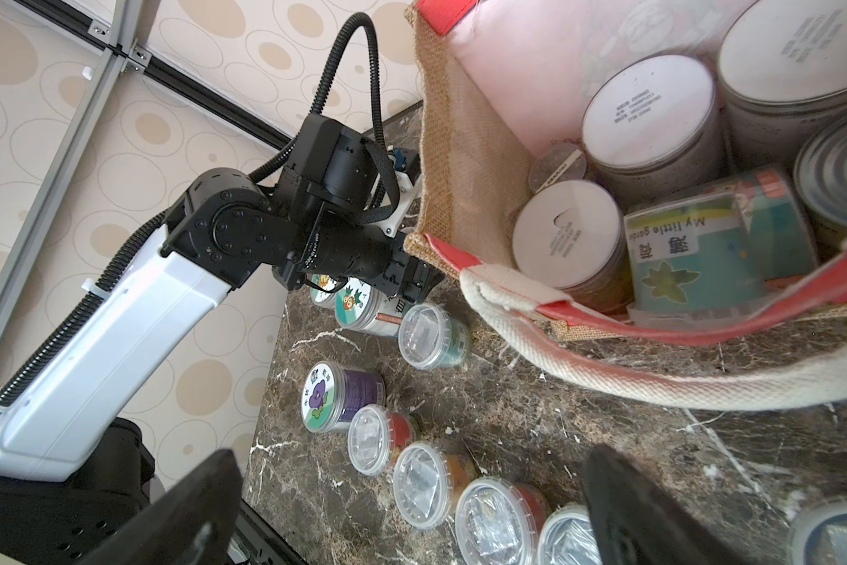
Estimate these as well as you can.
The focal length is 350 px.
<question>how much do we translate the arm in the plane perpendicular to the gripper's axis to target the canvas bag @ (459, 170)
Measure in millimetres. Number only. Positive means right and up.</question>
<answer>(29, 38)</answer>
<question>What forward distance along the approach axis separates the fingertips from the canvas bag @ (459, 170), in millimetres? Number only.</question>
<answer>161</answer>
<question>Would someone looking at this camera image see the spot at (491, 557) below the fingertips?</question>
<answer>yes</answer>
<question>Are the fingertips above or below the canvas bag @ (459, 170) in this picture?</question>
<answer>below</answer>
